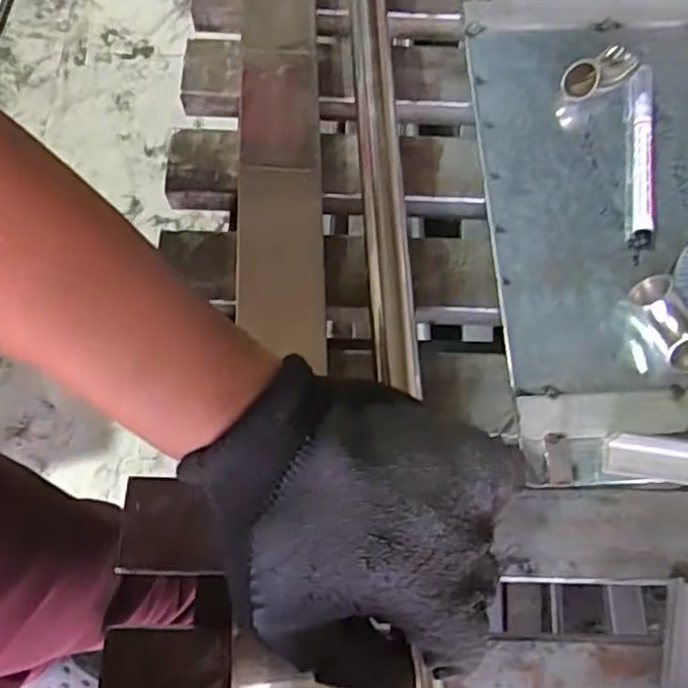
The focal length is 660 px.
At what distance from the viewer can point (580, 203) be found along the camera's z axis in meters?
0.411

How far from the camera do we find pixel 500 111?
0.433 metres

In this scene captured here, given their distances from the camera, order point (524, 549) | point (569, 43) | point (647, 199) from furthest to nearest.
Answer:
point (569, 43) > point (647, 199) > point (524, 549)

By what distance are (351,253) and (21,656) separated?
0.504 meters

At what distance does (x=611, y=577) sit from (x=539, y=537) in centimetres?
4.1

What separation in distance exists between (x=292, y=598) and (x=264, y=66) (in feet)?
1.047

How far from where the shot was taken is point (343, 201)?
42.3 cm

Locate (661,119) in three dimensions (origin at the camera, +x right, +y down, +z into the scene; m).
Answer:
(0.206, -0.146, 0.429)

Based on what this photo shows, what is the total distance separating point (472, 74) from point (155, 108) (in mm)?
1182

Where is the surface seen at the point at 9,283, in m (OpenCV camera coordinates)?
(-0.133, -0.024, 0.262)

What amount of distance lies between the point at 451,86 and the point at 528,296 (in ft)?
0.518

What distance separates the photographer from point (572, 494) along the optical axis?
357 mm

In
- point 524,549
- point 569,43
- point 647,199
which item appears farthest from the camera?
point 569,43

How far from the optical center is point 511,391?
0.371 m

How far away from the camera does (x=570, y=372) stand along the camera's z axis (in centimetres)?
37.8

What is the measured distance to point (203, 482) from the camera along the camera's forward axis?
28.8cm

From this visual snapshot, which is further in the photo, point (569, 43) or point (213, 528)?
point (569, 43)

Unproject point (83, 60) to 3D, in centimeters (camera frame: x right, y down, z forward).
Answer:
(-60.4, -65.8, 153.1)

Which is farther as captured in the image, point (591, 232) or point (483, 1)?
point (483, 1)

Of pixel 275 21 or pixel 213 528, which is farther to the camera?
pixel 275 21

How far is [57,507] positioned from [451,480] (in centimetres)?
47.8

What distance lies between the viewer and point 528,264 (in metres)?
0.400

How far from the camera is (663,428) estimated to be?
1.190 feet
